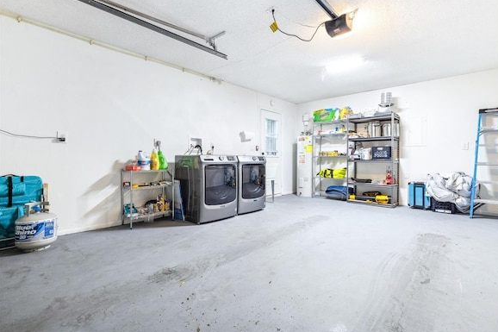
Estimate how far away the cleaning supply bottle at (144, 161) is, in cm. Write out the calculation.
Opposite edges: (142, 150), (142, 170)
Physical span ≈ 28.7 cm
Span in the image = 170 - 150 = 20 px
Focal length ≈ 240 px
Depth = focal length · physical span / span in the image = 240 · 28.7 / 20 = 344.4 cm
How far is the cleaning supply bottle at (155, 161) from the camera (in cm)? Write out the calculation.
Opposite edges: (155, 149), (155, 170)
Physical span ≈ 32.6 cm
Span in the image = 170 - 149 = 21 px
Depth = focal length · physical span / span in the image = 240 · 32.6 / 21 = 372.6 cm
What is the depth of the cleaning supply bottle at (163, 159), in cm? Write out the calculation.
Opposite edges: (159, 149), (161, 169)
Physical span ≈ 32.4 cm
Span in the image = √((161 - 159)² + (169 - 149)²) = 20 px
Depth = focal length · physical span / span in the image = 240 · 32.4 / 20 = 388.8 cm
